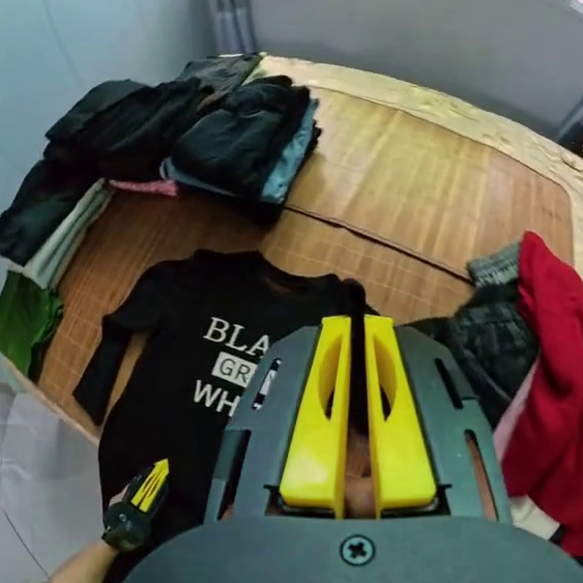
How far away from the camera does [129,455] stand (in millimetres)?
661

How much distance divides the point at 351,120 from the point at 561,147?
3.978 feet

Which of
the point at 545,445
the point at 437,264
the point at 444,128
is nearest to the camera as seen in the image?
the point at 545,445

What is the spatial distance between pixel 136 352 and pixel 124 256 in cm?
36.2

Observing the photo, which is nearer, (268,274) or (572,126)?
(268,274)

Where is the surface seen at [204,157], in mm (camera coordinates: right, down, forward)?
(-264, -385, 805)

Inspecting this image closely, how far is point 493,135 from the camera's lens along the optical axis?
1092 millimetres

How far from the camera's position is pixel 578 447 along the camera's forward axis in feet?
1.092

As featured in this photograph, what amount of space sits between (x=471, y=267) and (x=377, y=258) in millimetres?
295

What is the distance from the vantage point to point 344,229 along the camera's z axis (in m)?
0.891

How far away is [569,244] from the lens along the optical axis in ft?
2.585

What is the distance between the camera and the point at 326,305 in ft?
2.470

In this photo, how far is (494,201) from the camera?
2.957 ft

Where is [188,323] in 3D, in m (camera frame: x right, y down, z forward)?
(-0.285, 0.081, 0.788)

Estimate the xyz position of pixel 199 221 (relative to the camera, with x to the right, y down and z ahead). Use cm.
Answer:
(-31.6, -23.9, 97.4)

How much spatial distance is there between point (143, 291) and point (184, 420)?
398 millimetres

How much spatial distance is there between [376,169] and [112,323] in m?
1.015

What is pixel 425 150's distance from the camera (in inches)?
41.07

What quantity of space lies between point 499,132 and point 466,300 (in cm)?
106.4

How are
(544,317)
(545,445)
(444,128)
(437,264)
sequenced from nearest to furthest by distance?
(545,445) → (544,317) → (437,264) → (444,128)

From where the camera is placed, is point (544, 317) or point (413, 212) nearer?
point (544, 317)

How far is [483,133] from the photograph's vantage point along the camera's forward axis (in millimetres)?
1100

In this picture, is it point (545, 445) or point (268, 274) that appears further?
point (268, 274)
